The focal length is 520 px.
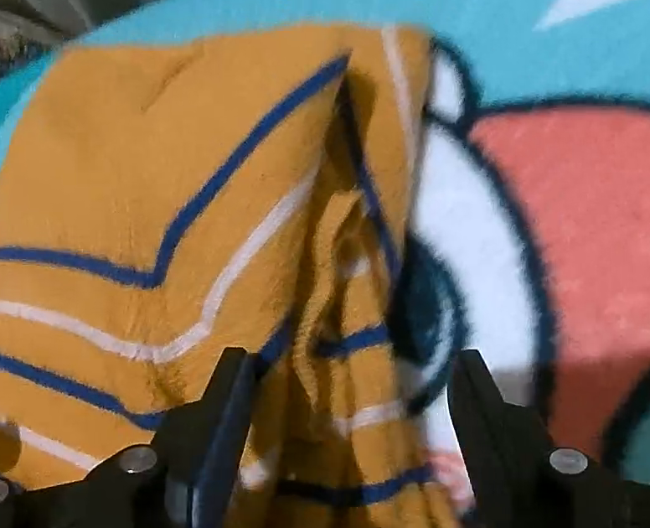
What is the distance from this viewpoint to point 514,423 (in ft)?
0.29

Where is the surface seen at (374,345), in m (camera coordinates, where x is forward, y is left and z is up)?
(0.140, -0.013, -0.023)

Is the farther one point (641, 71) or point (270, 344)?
point (641, 71)

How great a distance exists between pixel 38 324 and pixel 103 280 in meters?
0.03

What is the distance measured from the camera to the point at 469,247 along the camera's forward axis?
16.8 cm

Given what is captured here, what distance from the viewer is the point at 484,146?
0.580 ft

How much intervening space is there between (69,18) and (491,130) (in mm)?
434

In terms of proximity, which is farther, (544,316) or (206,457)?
(544,316)

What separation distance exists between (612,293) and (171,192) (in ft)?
0.45

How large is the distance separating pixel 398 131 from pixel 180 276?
0.09 m

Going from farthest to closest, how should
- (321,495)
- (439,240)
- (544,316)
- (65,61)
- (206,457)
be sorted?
(65,61)
(439,240)
(544,316)
(321,495)
(206,457)

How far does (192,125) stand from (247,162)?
0.094 feet

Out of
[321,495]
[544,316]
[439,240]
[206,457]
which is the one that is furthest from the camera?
[439,240]

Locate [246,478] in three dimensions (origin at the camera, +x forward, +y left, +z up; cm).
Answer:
(12.3, 2.0, -5.5)

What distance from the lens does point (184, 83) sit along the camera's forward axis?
0.17 m

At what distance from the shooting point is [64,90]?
22.8 centimetres

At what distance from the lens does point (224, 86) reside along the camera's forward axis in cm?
15.5

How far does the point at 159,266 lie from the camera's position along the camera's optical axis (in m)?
0.14

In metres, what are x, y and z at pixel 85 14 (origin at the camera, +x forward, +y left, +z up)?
(0.405, 0.230, 0.229)

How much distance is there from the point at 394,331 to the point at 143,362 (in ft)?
0.27

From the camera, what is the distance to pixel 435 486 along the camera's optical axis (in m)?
0.14

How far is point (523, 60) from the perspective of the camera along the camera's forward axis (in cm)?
17.9

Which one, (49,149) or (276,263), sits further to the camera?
(49,149)
